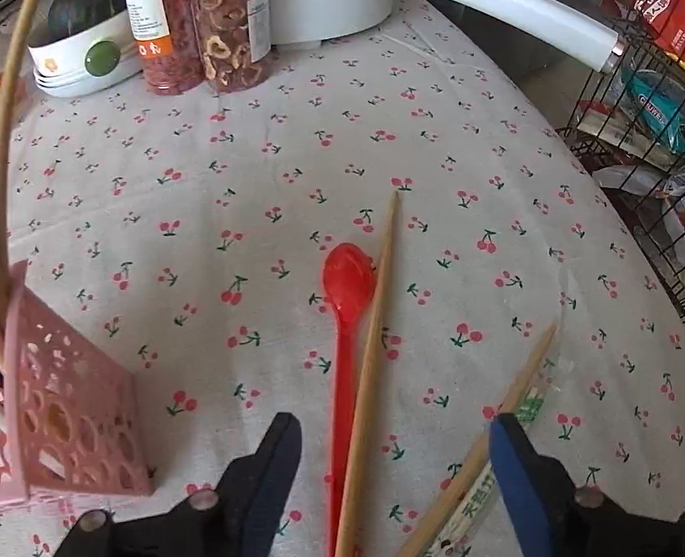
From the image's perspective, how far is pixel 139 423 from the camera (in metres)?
0.172

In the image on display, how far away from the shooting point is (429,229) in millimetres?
234

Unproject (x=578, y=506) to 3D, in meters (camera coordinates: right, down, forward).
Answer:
(0.047, 0.046, 0.060)

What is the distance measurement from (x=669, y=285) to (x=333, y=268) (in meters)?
0.392

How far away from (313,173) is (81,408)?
0.191 metres

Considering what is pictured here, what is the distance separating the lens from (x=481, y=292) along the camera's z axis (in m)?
0.213

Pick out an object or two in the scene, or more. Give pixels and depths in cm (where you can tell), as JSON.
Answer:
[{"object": "single wooden chopstick", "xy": [369, 381], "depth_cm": 18.2}, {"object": "pink holder", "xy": [55, 426]}, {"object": "red spoon", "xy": [346, 342], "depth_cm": 19.5}, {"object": "desk", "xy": [475, 129], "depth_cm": 28.3}]

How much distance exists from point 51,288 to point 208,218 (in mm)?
116

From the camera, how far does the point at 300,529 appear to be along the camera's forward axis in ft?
0.494

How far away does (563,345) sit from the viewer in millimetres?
197

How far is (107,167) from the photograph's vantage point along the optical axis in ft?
0.835

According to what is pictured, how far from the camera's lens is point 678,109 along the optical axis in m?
0.246

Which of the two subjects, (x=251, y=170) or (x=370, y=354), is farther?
(x=251, y=170)

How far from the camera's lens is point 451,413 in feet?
0.588

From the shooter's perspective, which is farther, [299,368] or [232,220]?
[232,220]

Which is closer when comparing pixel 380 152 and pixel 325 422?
pixel 325 422

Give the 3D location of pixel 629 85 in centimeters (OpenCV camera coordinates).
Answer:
(29.9, -22.4, 31.2)

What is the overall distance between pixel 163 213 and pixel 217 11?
151mm
